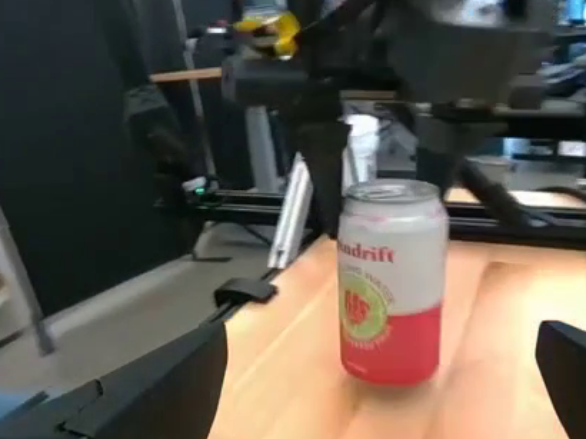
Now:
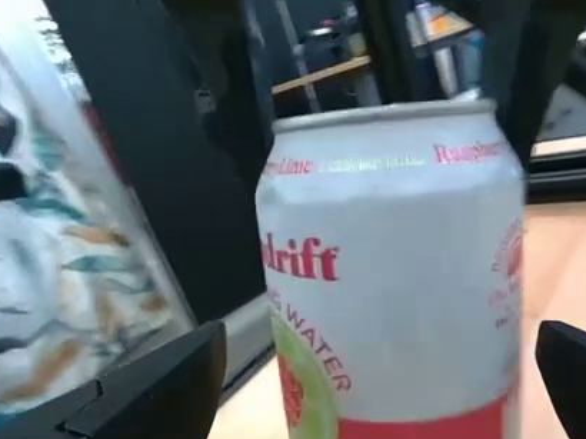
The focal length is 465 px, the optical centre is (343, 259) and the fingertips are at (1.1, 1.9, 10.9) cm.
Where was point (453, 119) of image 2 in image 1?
[427, 201]
